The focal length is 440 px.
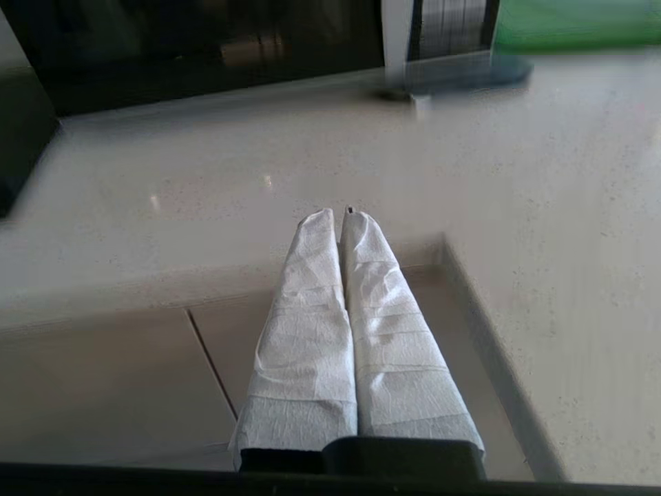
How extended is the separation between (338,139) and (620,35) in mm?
387

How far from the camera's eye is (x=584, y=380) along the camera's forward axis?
26.1 centimetres

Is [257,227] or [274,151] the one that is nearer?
[257,227]

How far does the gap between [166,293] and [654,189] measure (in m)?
0.40

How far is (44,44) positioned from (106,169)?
0.437 ft

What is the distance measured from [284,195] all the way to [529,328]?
0.22 metres

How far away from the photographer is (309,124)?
18.67 inches

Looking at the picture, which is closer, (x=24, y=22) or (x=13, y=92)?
(x=24, y=22)

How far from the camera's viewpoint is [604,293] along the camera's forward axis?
0.989 feet

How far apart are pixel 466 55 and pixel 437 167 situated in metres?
0.18

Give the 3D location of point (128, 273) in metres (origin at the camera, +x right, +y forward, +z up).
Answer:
(-0.164, 0.343, -0.020)

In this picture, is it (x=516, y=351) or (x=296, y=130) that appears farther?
(x=296, y=130)

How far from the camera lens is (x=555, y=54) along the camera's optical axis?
543mm

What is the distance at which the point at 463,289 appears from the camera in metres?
0.33

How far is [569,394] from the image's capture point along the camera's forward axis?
256mm

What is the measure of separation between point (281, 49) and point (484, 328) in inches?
13.65

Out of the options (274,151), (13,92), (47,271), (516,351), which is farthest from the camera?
(13,92)

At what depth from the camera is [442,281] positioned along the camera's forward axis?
1.184ft

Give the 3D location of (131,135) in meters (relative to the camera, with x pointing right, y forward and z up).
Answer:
(-0.231, 0.491, 0.131)

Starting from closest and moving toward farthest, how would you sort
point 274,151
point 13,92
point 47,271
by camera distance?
point 47,271 → point 274,151 → point 13,92

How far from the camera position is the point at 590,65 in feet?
1.70

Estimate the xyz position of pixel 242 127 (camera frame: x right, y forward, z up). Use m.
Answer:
(-0.098, 0.482, 0.134)

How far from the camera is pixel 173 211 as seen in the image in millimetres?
391
